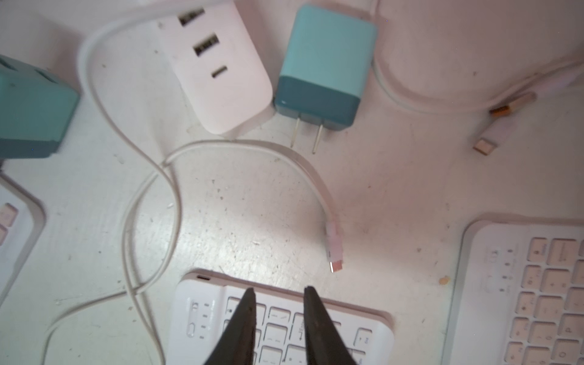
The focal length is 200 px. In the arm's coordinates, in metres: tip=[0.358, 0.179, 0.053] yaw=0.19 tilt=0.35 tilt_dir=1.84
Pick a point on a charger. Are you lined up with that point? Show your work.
Charger: at (329, 53)
Spot straight below the gripper: (285, 255)
Offset right in the image ≈ 0.021 m
Offset up in the image ≈ 0.107 m
Image right, in the arm's axes = (cos(yaw), sin(yaw)) = (cos(0.19), sin(0.19)) = (0.982, 0.189)
Image up, in the arm's axes = (-sin(yaw), cos(yaw)) = (-0.189, 0.982)
Move = offset right × image right + offset up × image up = 0.021 × (0.982, 0.189) + 0.107 × (-0.189, 0.982) = (0.000, 0.109) m
Goal = tip + move = (0.358, 0.179) + (0.000, 0.109) = (0.358, 0.288) m
Length of the move = √(0.000² + 0.109²) = 0.109 m
Lined up (within 0.02 m)? 0.109 ≥ 0.02, so no
